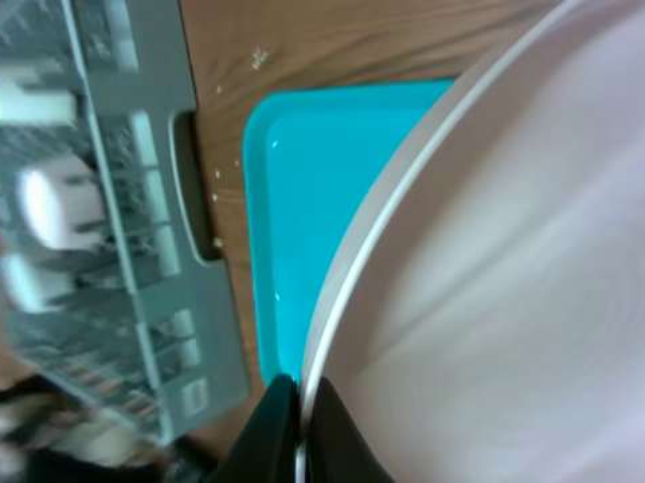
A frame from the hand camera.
the spot at column 195, row 20 range from camera:
39.3 cm.
the spot at column 129, row 69 camera range:
36.3 cm.
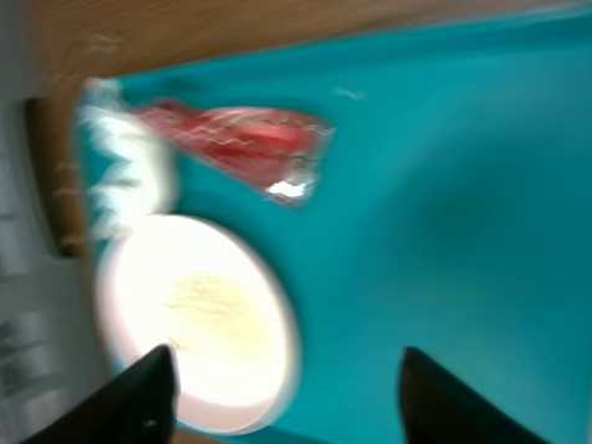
the spot at column 408, row 415 range from camera:
8.8 cm.
the spot at column 453, row 22 camera range:
21.9 cm.
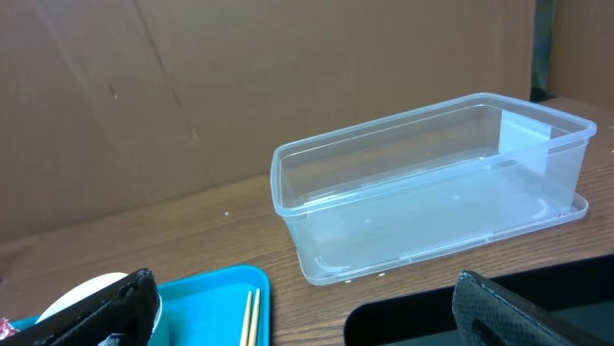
the spot at column 331, row 86 range from camera:
58.0 cm.
the spot at column 311, row 75 camera range:
56.6 cm.
